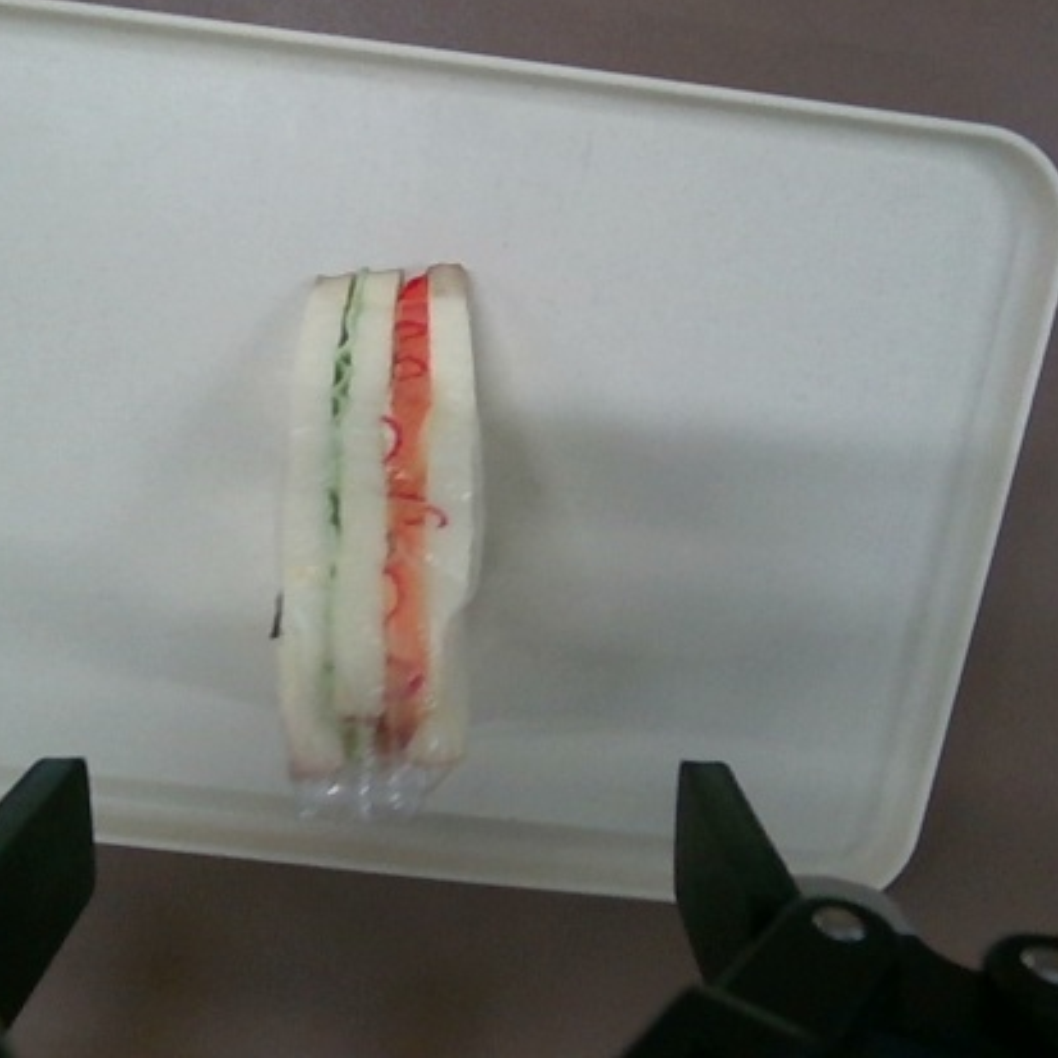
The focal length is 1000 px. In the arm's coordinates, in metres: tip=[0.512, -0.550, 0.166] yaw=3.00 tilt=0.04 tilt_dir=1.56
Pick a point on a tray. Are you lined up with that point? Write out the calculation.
Tray: pixel (26, 339)
Where the gripper would land: (414, 584)
Offset right in the image ≈ -0.122 m
Offset up in the image ≈ 0.059 m
Image right, in the arm's axes = (cos(yaw), sin(yaw)) = (cos(3.00), sin(3.00)) = (-0.990, 0.141)
Image up, in the arm's axes = (-sin(yaw), cos(yaw)) = (-0.141, -0.990)
Move = offset right · image right + offset up · image up = -0.122 · (-0.990, 0.141) + 0.059 · (-0.141, -0.990) = (0.112, -0.076) m
Target = tip + move = (0.512, -0.550) + (0.112, -0.076) = (0.624, -0.626) m
Distance to move = √(0.112² + (-0.076)²) = 0.135 m
Lined up (within 0.02 m)? 0.135 ≥ 0.02, so no
